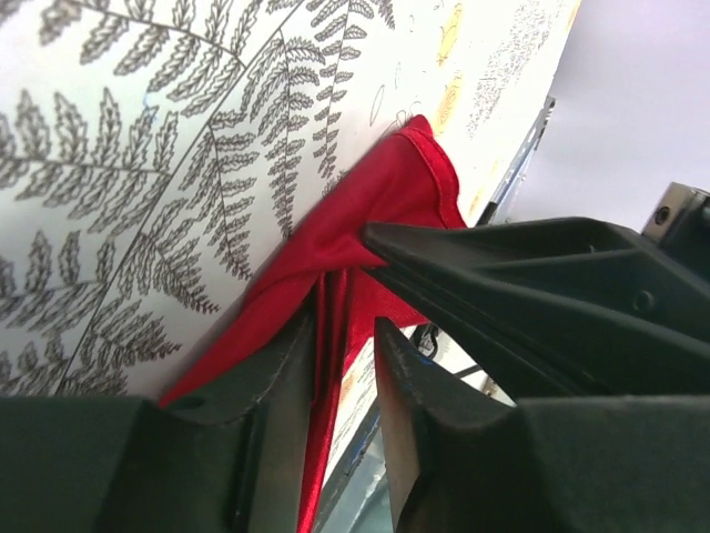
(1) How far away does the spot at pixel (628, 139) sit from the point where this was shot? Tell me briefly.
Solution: Its depth is about 55.9 cm.
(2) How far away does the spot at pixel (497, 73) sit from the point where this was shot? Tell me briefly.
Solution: Its depth is about 25.4 cm.
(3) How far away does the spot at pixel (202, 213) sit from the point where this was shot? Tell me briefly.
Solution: Its depth is about 8.8 cm.
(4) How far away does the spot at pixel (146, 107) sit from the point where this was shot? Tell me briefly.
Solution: Its depth is about 6.6 cm.
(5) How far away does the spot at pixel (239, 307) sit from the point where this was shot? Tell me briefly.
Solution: Its depth is about 11.6 cm.
